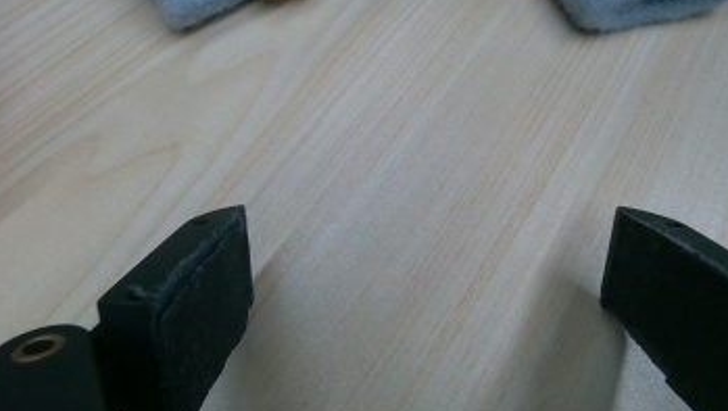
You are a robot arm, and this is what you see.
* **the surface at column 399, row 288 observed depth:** 10cm
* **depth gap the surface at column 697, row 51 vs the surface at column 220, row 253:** 6cm
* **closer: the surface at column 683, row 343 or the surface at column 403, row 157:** the surface at column 683, row 343
